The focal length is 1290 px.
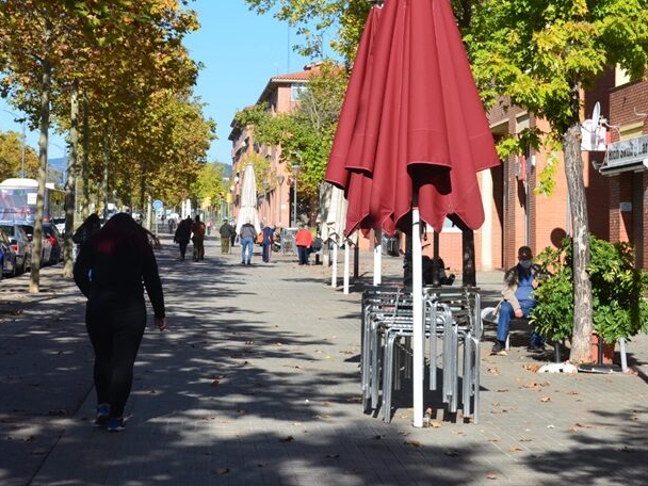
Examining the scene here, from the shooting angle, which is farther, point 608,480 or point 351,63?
point 351,63

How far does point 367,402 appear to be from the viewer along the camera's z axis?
1037 cm

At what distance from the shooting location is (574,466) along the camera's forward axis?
794 cm

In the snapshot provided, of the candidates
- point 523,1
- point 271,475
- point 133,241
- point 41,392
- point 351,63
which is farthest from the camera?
point 351,63

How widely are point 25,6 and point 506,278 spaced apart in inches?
365

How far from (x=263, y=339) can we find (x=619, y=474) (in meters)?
9.87

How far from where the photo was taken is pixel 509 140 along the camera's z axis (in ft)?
49.9

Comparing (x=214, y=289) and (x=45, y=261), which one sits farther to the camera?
(x=45, y=261)

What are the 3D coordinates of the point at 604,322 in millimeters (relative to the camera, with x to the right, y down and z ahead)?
(2833, 801, 12941)

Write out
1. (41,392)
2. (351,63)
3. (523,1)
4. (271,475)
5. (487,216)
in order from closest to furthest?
(271,475), (41,392), (523,1), (351,63), (487,216)

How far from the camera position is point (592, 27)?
13.2 metres

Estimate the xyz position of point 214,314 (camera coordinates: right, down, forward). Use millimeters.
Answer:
(-1846, 1216, 21873)

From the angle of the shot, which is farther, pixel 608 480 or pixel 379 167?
pixel 379 167

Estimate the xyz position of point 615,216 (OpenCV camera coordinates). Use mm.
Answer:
(6537, -586, 28765)

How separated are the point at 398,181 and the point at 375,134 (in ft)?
1.47

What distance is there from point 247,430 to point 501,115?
3051cm

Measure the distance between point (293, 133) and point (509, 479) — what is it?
34223 mm

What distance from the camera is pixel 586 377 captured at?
42.1 feet

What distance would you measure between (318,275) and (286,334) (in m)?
21.7

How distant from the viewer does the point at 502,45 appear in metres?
14.1

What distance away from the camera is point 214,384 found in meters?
12.1

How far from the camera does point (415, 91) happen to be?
9532 millimetres

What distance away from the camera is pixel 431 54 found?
965 cm
